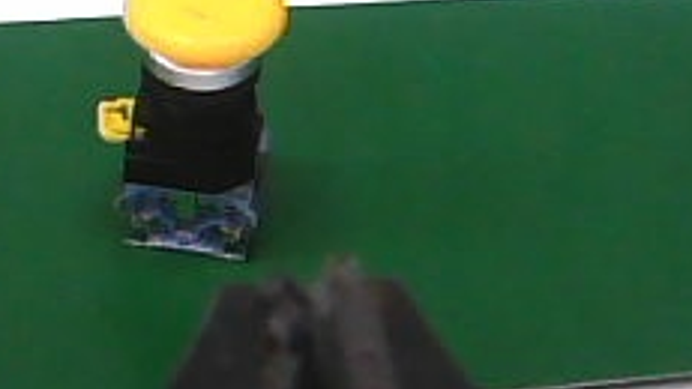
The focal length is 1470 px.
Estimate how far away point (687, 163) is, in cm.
42.0
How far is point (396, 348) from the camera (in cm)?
10.3
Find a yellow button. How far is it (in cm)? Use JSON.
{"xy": [199, 10], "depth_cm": 34.1}
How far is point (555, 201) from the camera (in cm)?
40.4
